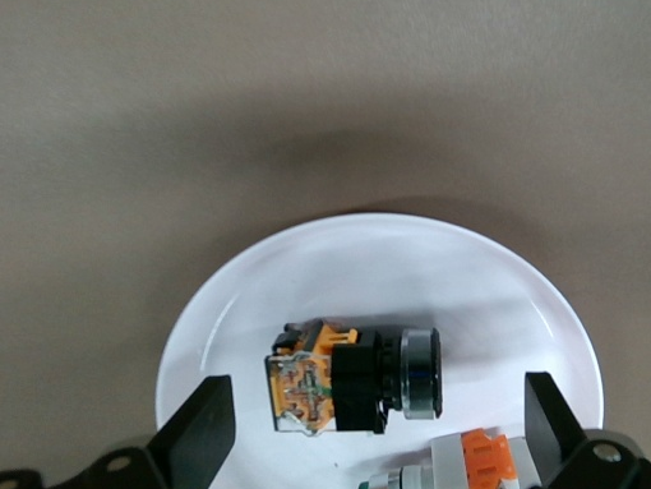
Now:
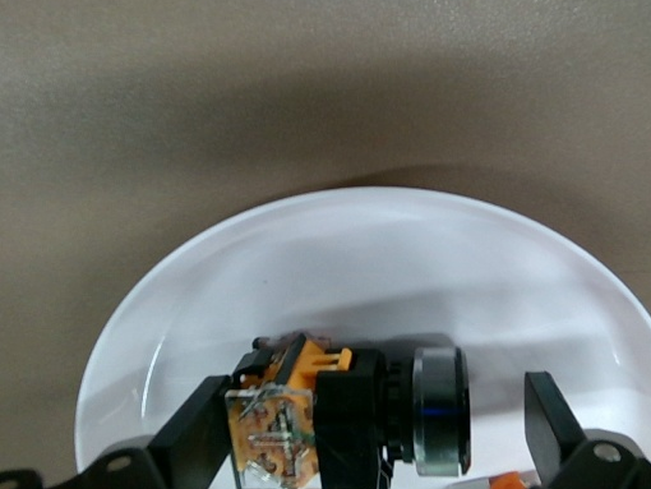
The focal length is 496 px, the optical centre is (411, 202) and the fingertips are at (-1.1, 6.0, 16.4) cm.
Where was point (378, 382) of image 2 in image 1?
[376, 352]
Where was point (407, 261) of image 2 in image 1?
[397, 265]
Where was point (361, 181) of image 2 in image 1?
[364, 209]
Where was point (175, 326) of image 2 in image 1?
[228, 313]
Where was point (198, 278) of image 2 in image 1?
[246, 279]
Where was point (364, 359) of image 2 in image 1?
[366, 336]
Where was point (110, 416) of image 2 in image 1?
[180, 375]
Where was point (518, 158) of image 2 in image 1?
[477, 191]
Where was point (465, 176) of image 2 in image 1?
[439, 204]
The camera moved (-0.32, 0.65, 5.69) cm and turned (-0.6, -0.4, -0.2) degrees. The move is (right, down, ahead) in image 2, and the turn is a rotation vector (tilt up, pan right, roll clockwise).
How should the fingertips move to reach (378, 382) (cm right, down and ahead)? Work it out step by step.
Match in image 1: (376, 352)
Lens distortion: small
Without the rotation = (376, 352) rotated by (0.6, 0.4, 0.2) degrees = (379, 346)
Shift in y = 346 - 382 = -36 px
Pixels from centre = 346 - 202 = 144 px
Depth = (focal length × move down - pixels from centre × move ahead) / shift = (496 × 0.65 - 144 × 5.69) / (-36) = (322.4 - 819.36) / (-36) = -496.96 / (-36) = 13.8 cm
Right of the camera = (x - centre x) × depth / focal length = (378 - 411) × 13.8 / 496 = -0.9 cm
Down from the camera = (y - centre y) × depth / focal length = (382 - 202) × 13.8 / 496 = 5.0 cm
Offset = (right, down, depth) - fingertips = (-0.9, 5.0, 13.8) - (-1.1, 6.0, 16.4) = (0.2, -1.0, -2.6) cm
If I closed now, would that point be between the fingertips? maybe
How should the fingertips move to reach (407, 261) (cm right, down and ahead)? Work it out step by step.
Match in image 1: (397, 265)
Lens distortion: small
Without the rotation = (397, 265) rotated by (0.6, 0.4, 0.2) degrees = (400, 260)
Shift in x = 400 - 407 = -7 px, too small to triangulate
Depth ≈ 14.6 cm
Right of the camera = (x - centre x) × depth / focal length = (407 - 411) × 14.6 / 496 = -0.1 cm
Down from the camera = (y - centre y) × depth / focal length = (261 - 202) × 14.6 / 496 = 1.7 cm
Offset = (right, down, depth) - fingertips = (-0.1, 1.7, 14.6) - (-1.1, 6.0, 16.4) = (1.0, -4.3, -1.8) cm
If I closed now, would that point be between the fingertips? no
